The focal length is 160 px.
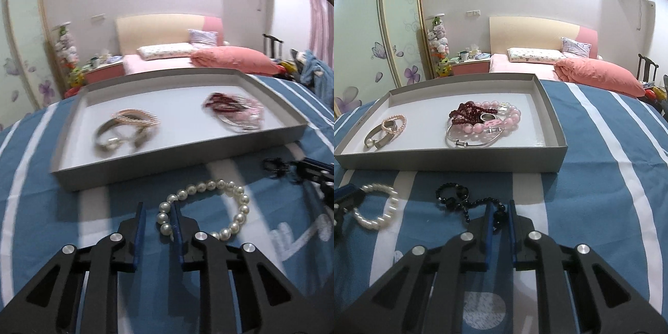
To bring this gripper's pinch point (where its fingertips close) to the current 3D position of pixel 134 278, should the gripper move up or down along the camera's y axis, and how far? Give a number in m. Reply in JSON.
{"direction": "down", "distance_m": 0.047}

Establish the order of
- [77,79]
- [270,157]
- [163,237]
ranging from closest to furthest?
[163,237] → [270,157] → [77,79]

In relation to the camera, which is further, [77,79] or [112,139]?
[77,79]

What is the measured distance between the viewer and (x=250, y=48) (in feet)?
6.194

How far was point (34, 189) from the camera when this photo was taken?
141 mm

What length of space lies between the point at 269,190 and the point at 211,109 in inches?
5.64

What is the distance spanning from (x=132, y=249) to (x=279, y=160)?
180mm

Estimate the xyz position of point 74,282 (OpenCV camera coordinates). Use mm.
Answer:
(-37, 48, 44)

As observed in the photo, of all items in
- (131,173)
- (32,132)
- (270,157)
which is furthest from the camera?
(32,132)

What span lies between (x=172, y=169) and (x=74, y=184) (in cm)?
9.4

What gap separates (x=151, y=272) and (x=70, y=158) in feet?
0.479

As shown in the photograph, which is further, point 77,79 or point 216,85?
point 77,79

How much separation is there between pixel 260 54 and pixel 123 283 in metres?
1.645

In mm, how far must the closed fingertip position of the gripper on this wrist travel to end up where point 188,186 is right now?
33

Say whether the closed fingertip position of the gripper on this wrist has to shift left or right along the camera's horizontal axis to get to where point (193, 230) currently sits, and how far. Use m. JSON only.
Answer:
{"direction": "right", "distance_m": 0.023}

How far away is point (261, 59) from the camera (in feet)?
3.032

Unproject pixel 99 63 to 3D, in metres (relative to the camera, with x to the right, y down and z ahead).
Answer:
(-0.776, -1.222, 1.463)

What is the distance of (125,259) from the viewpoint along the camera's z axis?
0.202 ft

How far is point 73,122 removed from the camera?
0.181 metres

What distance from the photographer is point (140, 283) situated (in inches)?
3.59

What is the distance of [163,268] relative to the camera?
9.9 cm

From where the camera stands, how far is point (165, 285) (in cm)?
9.1

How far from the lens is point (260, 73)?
997mm

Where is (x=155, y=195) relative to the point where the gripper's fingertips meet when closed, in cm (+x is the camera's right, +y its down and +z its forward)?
(-0.3, -1.0, 0.7)

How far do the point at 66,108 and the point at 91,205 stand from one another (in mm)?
241

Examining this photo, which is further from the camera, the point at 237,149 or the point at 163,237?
the point at 237,149

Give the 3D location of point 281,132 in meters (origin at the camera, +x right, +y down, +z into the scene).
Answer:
(0.135, -0.040, 0.147)
